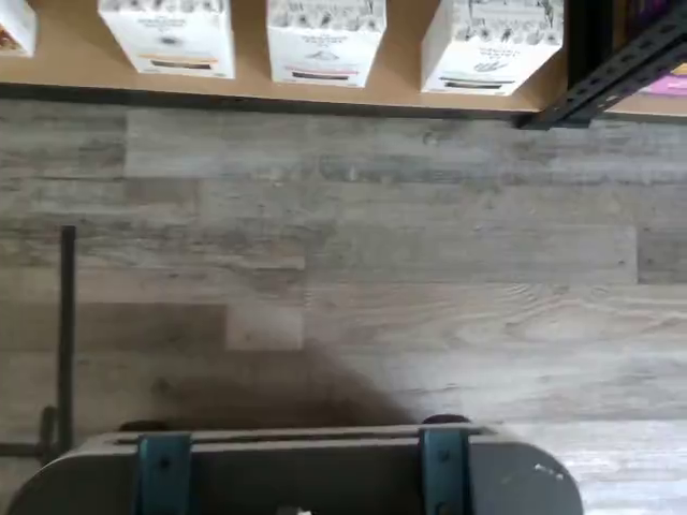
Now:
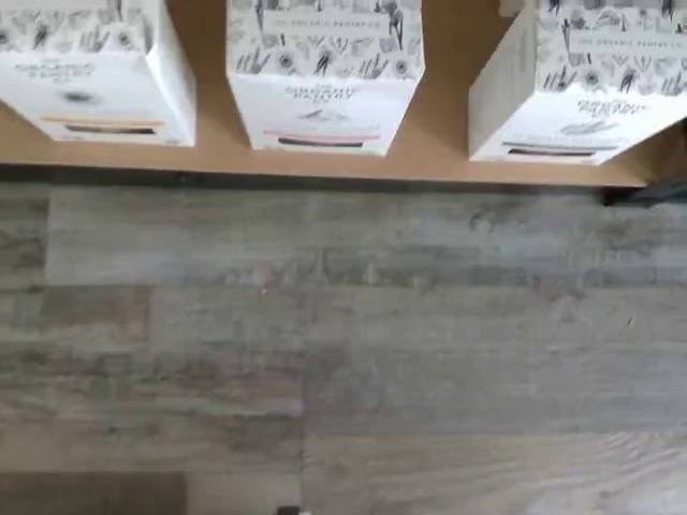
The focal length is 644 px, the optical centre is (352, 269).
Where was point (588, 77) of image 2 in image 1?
[483, 33]
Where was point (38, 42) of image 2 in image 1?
[155, 5]
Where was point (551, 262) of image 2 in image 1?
[478, 167]
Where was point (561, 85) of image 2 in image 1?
[467, 37]
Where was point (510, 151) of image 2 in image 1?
[446, 85]
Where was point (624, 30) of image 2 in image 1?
[504, 4]
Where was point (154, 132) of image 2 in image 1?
[210, 67]
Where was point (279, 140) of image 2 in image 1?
[293, 73]
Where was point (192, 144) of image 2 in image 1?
[233, 77]
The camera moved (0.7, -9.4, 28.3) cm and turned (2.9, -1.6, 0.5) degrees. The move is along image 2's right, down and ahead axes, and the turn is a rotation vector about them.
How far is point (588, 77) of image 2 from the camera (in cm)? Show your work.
Match in image 1: (483, 33)
Lens distortion: small
Without the rotation = (483, 33) rotated by (-2.9, 1.6, -0.5) degrees = (498, 67)
Parallax in x = 498 - 588 = -90 px
Pixels from centre = 498 - 352 = 146 px
Depth = (focal length · move right - pixels from centre · move ahead) / parallax = (644 · 0.7 - 146 · 28.3) / (-90) = (450.8 - 4131.8) / (-90) = -3681 / (-90) = 40.9 cm
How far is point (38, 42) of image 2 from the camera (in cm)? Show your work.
Match in image 1: (155, 5)
Lens distortion: small
Without the rotation = (155, 5) rotated by (-2.9, 1.6, -0.5) degrees = (176, 46)
Parallax in x = 176 - 38 = 138 px
Pixels from centre = 176 - 352 = -176 px
Depth = (focal length · move right - pixels from centre · move ahead) / parallax = (644 · 0.7 - (-176) · 28.3) / 138 = (450.8 - (-4980.8)) / 138 = 5431.6 / 138 = 39.4 cm
